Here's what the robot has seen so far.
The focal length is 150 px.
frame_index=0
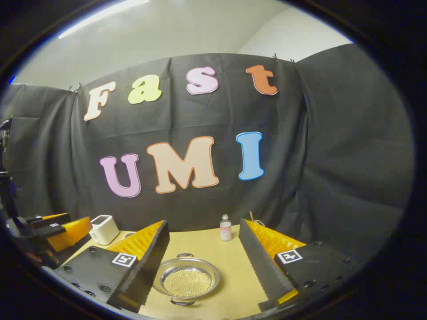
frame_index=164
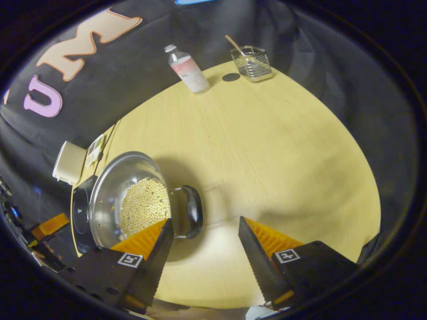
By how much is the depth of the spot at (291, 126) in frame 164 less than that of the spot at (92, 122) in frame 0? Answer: 45.0 cm
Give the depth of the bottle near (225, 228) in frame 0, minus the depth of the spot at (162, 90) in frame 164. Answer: 18.6 cm
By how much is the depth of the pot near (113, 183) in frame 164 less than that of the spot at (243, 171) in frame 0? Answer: 51.6 cm
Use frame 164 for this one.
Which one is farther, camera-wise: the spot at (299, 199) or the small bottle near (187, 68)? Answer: the small bottle near (187, 68)
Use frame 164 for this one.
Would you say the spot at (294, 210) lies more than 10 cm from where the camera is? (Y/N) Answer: Y
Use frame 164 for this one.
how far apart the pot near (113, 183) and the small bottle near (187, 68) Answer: 36.4 cm
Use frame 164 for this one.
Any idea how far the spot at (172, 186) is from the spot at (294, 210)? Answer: 22.1 cm
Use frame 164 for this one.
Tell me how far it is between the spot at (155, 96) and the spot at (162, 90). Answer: 3.9 cm
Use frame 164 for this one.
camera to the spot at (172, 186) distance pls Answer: 26.7 cm
